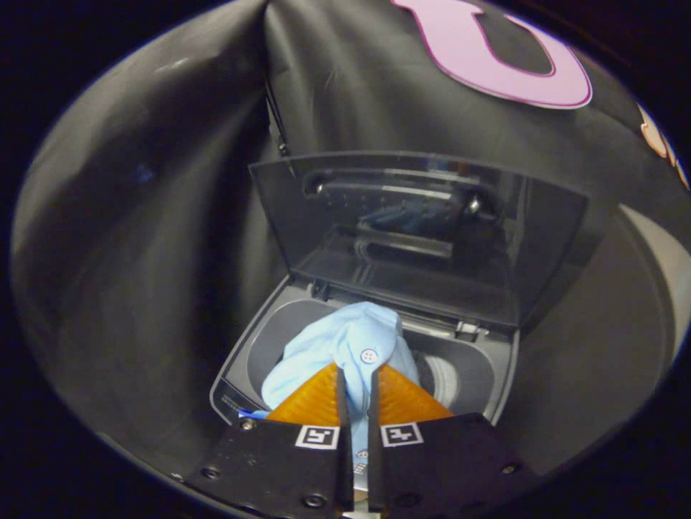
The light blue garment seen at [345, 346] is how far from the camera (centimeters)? 13.0
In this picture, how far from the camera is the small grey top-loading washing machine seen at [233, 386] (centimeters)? 23.5
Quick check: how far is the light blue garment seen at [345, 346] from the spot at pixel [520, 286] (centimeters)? 18.8
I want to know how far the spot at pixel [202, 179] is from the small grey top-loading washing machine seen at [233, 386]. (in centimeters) 34.0
